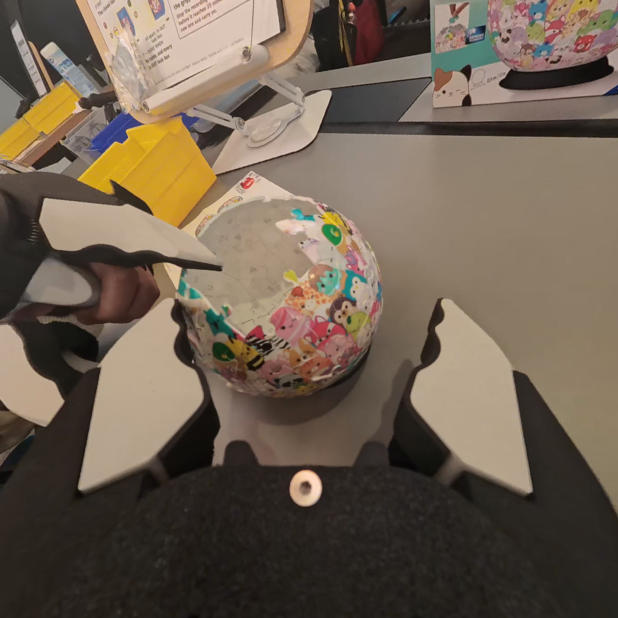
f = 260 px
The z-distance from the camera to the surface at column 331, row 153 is 36.7 centimeters.
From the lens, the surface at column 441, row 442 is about 6.1 centimeters away.
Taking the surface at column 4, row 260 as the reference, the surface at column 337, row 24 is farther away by 109.6 centimeters.
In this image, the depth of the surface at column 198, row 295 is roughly 12.5 centimeters.
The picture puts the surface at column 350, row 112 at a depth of 40.1 centimeters.
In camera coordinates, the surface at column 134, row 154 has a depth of 52.4 centimeters.
